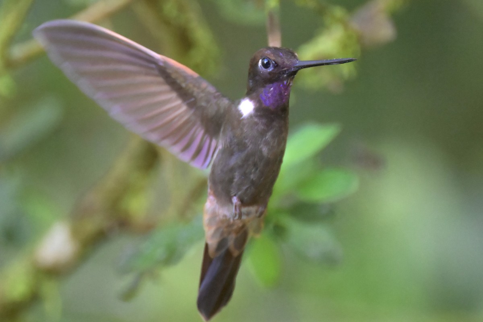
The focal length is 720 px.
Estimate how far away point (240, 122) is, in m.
0.189
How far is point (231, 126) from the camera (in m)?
0.192
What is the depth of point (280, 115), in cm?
18.3
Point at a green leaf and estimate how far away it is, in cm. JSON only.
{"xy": [164, 246], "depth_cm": 25.2}
